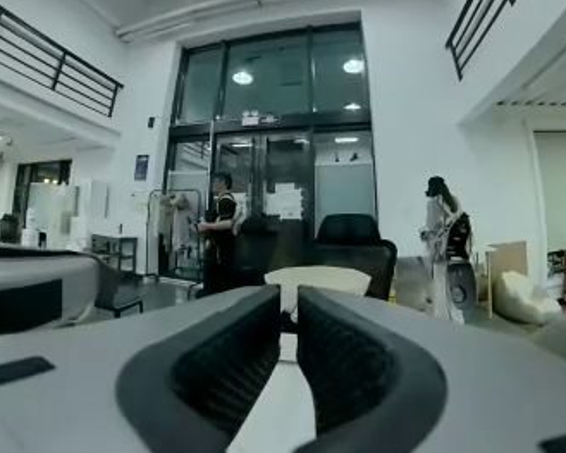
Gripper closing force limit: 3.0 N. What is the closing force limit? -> 3.0 N
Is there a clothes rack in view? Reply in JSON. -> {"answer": true}
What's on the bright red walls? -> The walls are white, not red.
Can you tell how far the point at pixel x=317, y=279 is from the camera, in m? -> Around 0.86 m.
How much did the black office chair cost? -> Can't tell from the photo.
